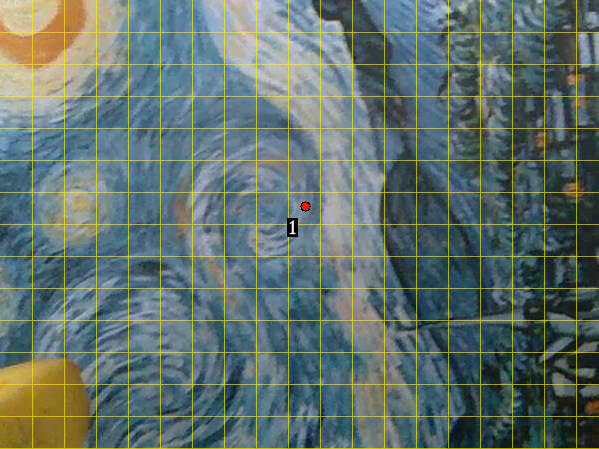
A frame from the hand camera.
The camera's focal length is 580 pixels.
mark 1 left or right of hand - Left.
